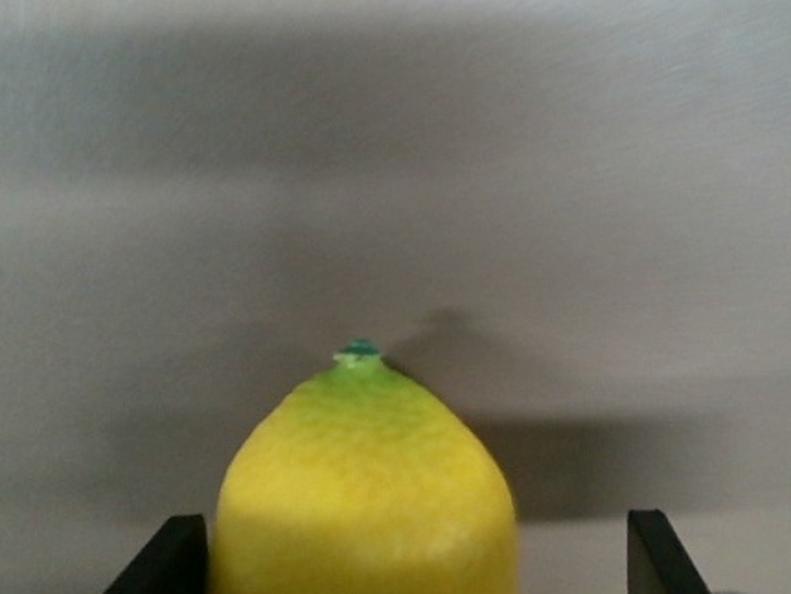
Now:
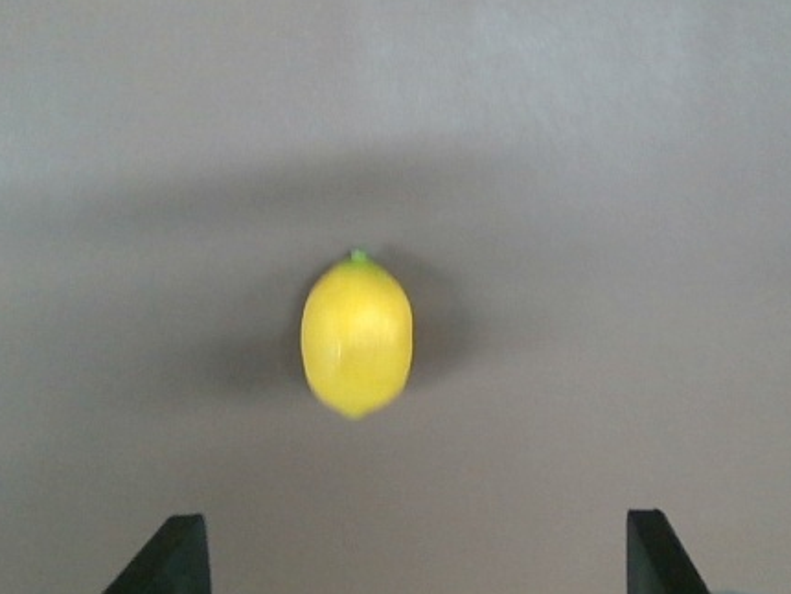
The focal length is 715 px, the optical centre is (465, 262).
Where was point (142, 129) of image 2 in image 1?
out of view
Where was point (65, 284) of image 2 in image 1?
out of view
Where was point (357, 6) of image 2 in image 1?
out of view
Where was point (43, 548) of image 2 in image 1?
out of view
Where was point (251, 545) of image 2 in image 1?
out of view
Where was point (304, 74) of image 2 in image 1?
out of view
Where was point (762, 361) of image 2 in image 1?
out of view
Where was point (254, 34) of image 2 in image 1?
out of view
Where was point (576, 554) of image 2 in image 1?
out of view
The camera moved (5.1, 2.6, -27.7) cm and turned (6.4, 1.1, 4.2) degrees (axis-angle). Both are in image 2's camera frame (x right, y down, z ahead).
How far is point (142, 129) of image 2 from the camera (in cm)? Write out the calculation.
Match in image 1: out of view, so can't triangulate
Depth by eye ≈ 40.7 cm
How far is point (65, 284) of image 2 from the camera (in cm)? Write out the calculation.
Match in image 1: out of view, so can't triangulate
Depth by eye ≈ 42.1 cm
